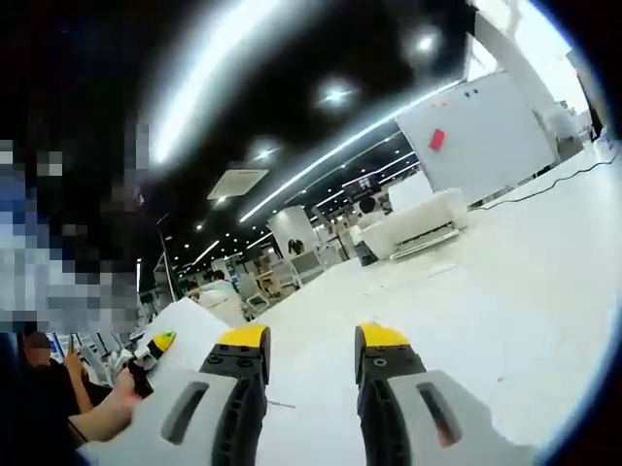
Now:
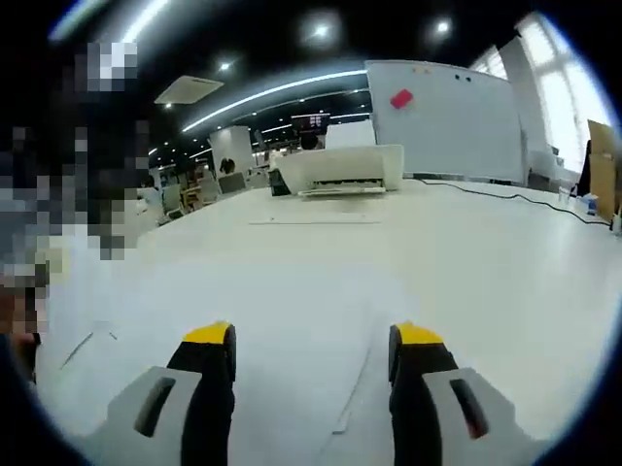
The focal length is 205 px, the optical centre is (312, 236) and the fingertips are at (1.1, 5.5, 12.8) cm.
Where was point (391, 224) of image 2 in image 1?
[477, 259]
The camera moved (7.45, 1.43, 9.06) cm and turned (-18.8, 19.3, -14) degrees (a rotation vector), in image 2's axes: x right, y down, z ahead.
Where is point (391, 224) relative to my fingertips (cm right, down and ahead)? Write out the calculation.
Same point in image 1: (477, 259)
Lens distortion: too large to triangulate
Estimated depth: about 33.5 cm
Right of the camera: about 13.6 cm
Down from the camera: about -2.0 cm
From the fingertips = (right, down, depth) - fingertips = (13.6, -2.0, 33.5) - (1.1, 5.5, 12.8) = (12.5, -7.5, 20.7) cm
Would closing now pinch that exact spot? no
